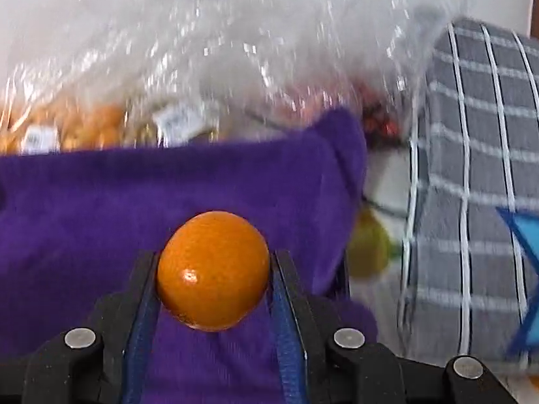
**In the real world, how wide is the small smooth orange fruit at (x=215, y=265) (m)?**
About 0.034 m

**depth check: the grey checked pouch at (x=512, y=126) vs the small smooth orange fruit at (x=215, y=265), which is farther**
The grey checked pouch

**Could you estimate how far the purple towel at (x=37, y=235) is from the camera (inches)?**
About 12.4 in

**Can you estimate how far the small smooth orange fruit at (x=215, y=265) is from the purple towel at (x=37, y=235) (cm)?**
About 26.2 cm

